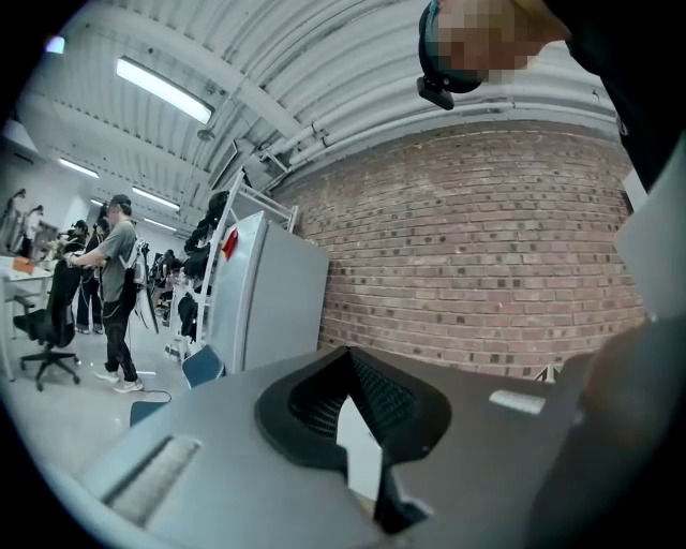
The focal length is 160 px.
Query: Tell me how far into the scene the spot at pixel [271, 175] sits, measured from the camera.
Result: Its depth is about 1655 millimeters.
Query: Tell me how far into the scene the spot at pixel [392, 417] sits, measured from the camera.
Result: Its depth is about 60 millimeters.
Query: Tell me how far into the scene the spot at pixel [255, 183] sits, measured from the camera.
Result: Its depth is about 1782 millimeters.
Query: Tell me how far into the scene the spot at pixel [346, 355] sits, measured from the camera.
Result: Its depth is about 98 millimeters.
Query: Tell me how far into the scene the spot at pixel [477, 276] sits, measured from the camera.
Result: Its depth is about 629 millimeters.
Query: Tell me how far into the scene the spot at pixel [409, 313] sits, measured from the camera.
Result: Its depth is about 768 millimeters.
